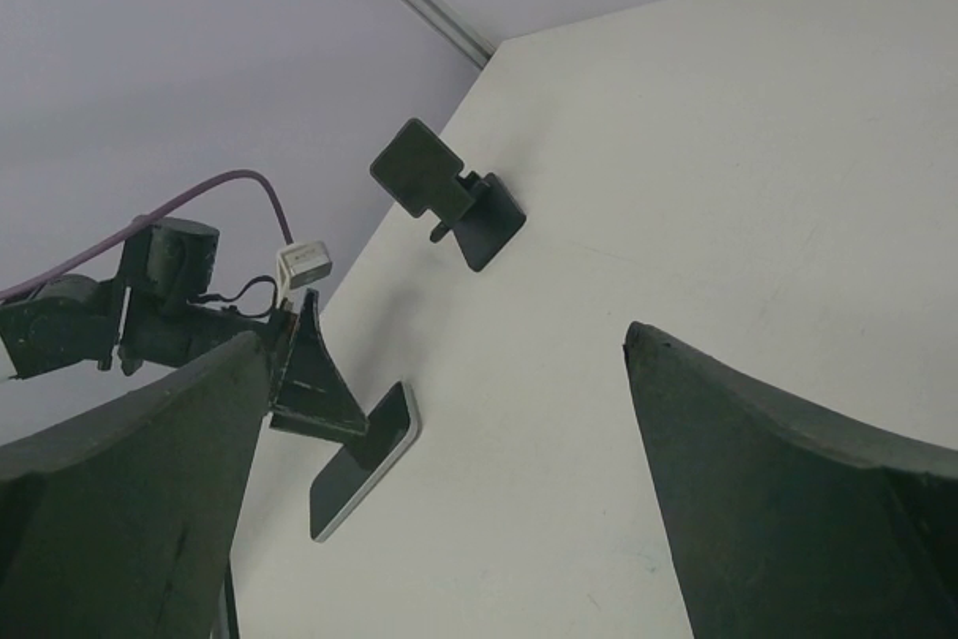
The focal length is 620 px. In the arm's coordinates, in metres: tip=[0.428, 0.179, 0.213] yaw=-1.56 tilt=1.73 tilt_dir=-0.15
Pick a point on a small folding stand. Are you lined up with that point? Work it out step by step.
Small folding stand: pixel (421, 170)
Spot straight below the gripper: (828, 596)
Gap right in the picture: about -0.139 m
Gap up in the picture: about 0.385 m
Picture right, in the arm's axes = (cos(yaw), sin(yaw)) = (cos(-1.56), sin(-1.56)) = (0.011, -1.000)
Picture up, in the arm's axes = (-sin(yaw), cos(yaw)) = (1.000, 0.011)
Move = gap right * picture right + gap up * picture up = -0.139 * (0.011, -1.000) + 0.385 * (1.000, 0.011) = (0.383, 0.143) m
Goal = tip + move = (0.428, 0.179) + (0.383, 0.143) = (0.811, 0.322) m
Length of the move = sqrt(0.383^2 + 0.143^2) = 0.409 m
Lined up (within 0.02 m)? 0.409 >= 0.02, so no
